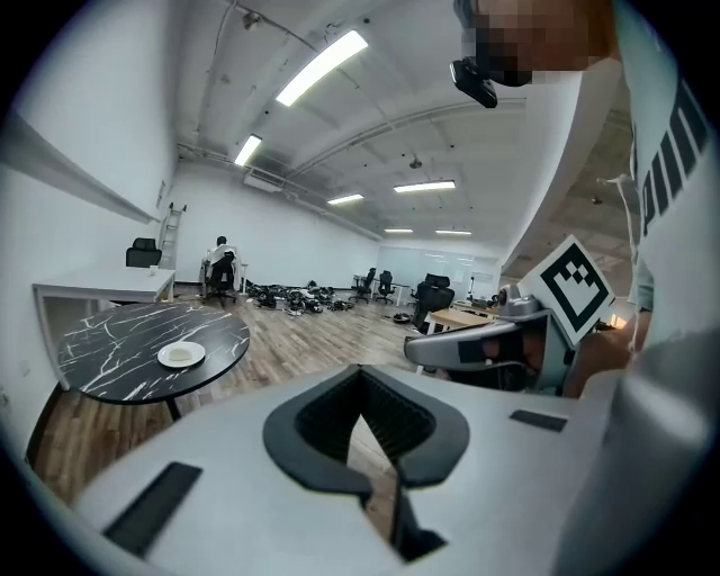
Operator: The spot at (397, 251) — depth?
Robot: 649.2 cm
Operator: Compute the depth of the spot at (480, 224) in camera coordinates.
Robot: 523.9 cm
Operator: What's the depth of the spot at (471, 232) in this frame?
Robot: 534.9 cm
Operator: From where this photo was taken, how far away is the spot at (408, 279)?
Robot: 622.7 cm
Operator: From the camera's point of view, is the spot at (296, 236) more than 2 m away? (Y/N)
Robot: Y
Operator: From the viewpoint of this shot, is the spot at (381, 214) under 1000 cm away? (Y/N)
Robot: Y
